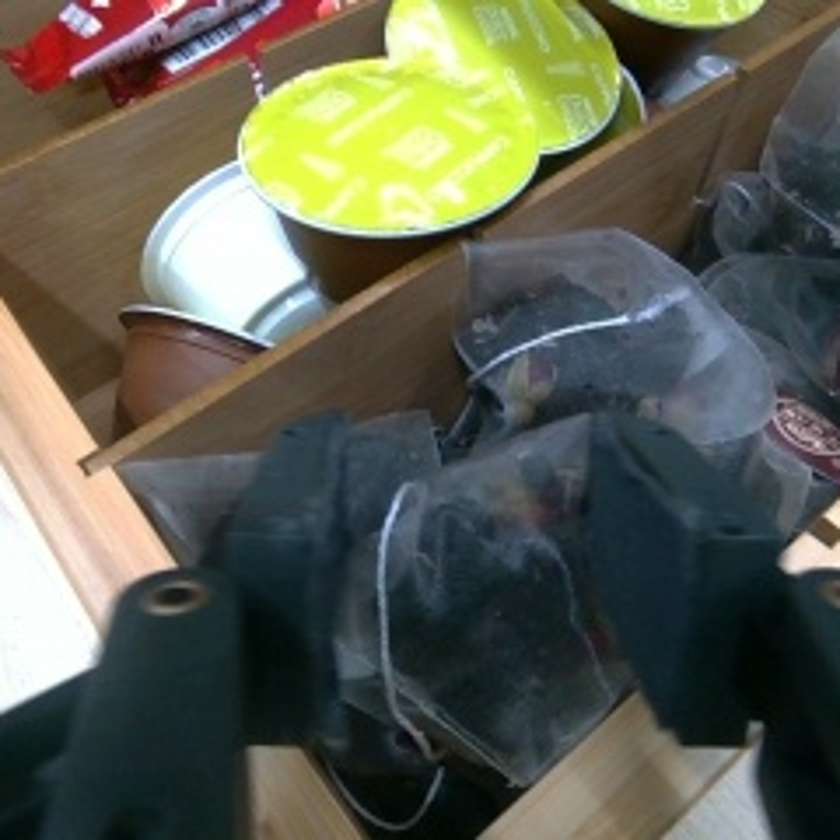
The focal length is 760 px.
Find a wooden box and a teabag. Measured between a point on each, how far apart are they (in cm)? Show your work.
Wooden box: at (12, 183), depth ~ 14.2 cm
Teabag: at (596, 330), depth ~ 12.8 cm
Difference across the image ~ 11.0 cm
Depth difference = 14.2 - 12.8 = 1.4 cm
Distance = sqrt(difference across the image**2 + depth difference**2) = sqrt(11.0**2 + 1.4**2) = 11.1 cm
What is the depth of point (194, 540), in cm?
10.9
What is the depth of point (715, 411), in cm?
12.3
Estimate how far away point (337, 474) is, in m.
0.086
